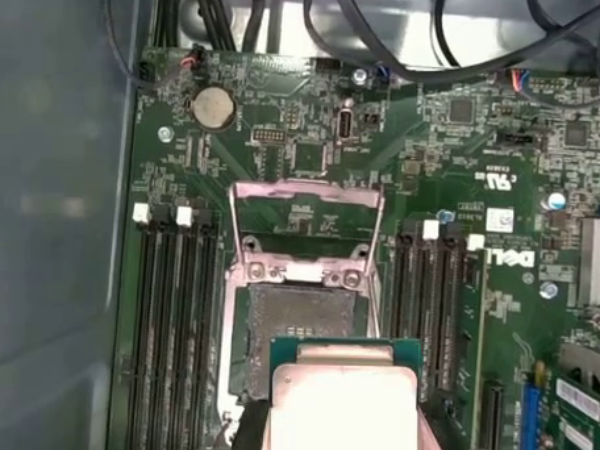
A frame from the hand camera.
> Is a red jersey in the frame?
no
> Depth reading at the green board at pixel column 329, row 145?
10.3 inches
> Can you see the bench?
no
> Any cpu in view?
yes
